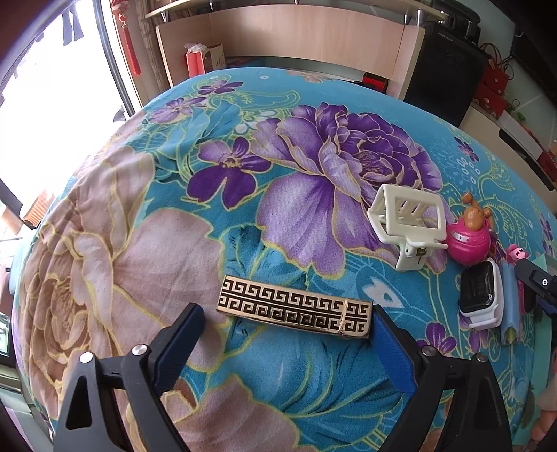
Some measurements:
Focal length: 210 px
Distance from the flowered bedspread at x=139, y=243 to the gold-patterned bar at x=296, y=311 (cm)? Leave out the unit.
12
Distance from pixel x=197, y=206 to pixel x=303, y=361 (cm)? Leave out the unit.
12
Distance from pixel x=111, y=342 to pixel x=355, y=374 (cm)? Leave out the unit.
15
